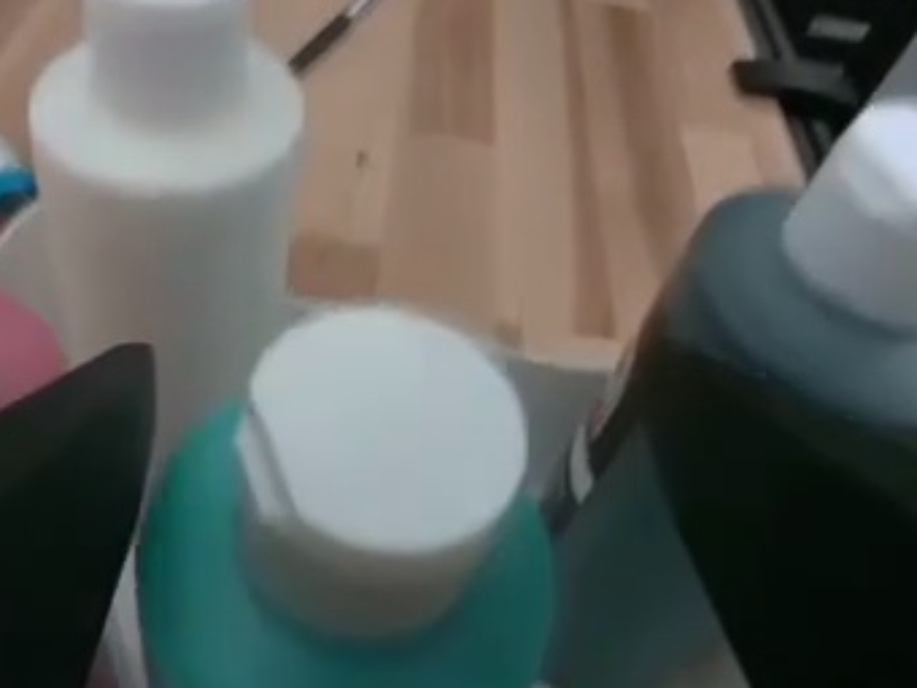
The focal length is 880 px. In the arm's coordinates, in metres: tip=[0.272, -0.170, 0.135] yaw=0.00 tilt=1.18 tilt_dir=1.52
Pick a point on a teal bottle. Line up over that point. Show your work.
Teal bottle: at (376, 468)
Going straight down, the gripper lands: below the image
Gap right in the image: about -0.009 m
Gap up in the image: about -0.025 m, ignoring height (the point only appears above the landing spot because of the viewpoint)
Image right, in the arm's axes = (cos(yaw), sin(yaw)) = (cos(0.00), sin(0.00)) = (1.000, 0.000)
Image up, in the arm's axes = (-sin(yaw), cos(yaw)) = (0.000, 1.000)
Move = gap right * image right + gap up * image up = -0.009 * (1.000, 0.000) + (-0.025) * (0.000, 1.000) = (-0.009, -0.025) m
Target = tip + move = (0.272, -0.170) + (-0.009, -0.025) = (0.263, -0.195) m
Distance to move = sqrt((-0.009)^2 + (-0.025)^2) = 0.027 m
Lined up to begin with (within 0.02 m)? 0.027 >= 0.02, so no
